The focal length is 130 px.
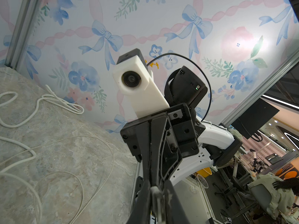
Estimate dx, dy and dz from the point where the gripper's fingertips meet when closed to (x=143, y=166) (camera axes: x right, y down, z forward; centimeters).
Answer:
(-1.2, -0.3, 2.6)

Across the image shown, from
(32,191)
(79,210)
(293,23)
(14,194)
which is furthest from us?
(293,23)

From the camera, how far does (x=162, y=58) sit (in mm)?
577

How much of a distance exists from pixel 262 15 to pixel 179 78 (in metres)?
0.57

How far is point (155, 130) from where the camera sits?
14.4cm

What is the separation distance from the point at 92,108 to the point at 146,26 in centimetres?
46.2

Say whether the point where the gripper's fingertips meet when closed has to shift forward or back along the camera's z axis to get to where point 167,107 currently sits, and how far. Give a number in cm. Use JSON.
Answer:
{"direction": "forward", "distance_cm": 7.7}

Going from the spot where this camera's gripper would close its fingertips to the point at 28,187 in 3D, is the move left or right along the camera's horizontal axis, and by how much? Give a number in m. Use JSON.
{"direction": "left", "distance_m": 0.318}

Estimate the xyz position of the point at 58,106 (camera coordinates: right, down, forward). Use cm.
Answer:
(-41.0, -2.1, 60.2)

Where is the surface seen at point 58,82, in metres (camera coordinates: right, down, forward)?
(-0.449, -0.139, 0.658)

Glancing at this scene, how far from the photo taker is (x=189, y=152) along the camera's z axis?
16.8 cm

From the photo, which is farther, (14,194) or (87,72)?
(87,72)

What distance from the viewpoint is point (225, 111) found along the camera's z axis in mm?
646

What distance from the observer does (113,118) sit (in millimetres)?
712

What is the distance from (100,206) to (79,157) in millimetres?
180

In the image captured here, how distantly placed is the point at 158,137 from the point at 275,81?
74.8 centimetres

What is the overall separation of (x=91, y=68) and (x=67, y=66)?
11.2 centimetres

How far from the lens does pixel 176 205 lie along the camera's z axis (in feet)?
0.22

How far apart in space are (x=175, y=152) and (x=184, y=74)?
0.13 meters

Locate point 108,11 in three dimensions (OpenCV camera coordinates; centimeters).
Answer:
(-16.4, -38.3, 53.3)

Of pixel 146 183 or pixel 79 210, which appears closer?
pixel 146 183

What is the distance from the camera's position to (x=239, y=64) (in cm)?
55.5

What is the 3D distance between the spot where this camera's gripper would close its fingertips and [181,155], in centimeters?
8.4

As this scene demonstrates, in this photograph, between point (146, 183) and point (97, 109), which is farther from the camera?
point (97, 109)

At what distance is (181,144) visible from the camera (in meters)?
0.17

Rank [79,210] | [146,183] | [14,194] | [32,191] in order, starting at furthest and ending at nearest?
1. [79,210]
2. [32,191]
3. [14,194]
4. [146,183]

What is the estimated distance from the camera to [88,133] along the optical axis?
59.9 cm
